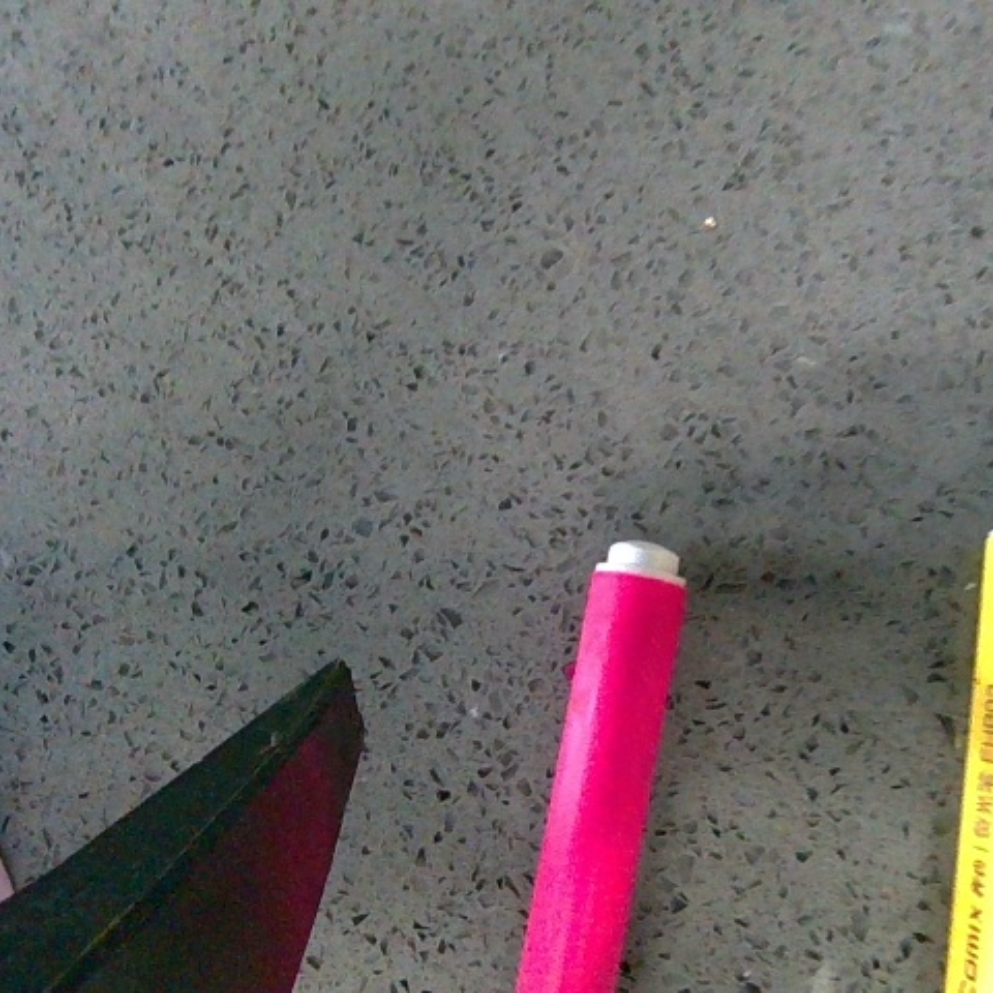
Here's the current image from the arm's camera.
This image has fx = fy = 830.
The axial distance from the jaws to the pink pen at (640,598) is 0.025 meters.
